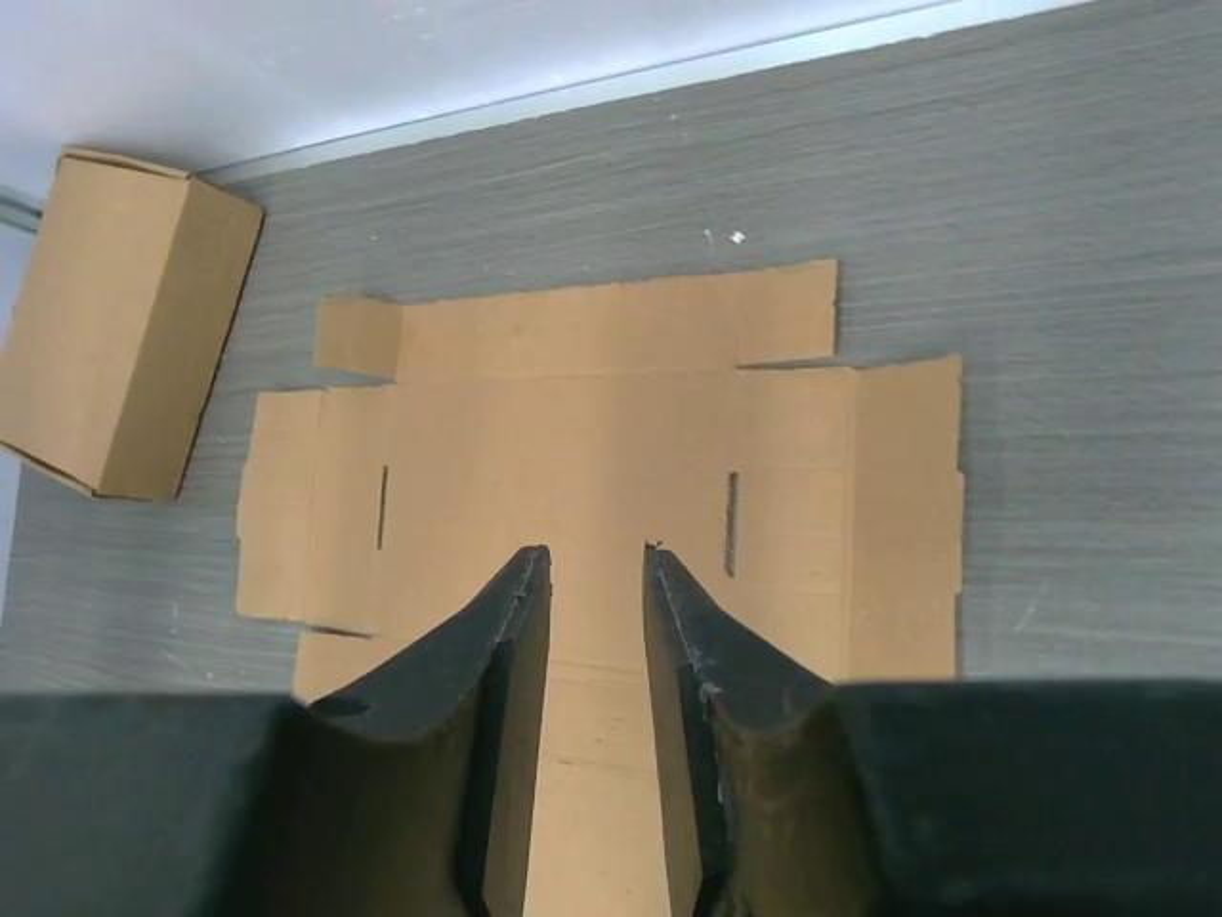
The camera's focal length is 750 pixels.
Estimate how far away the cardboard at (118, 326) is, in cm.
60.1
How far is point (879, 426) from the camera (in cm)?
40.6
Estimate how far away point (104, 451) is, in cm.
57.8
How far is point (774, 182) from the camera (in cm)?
44.6
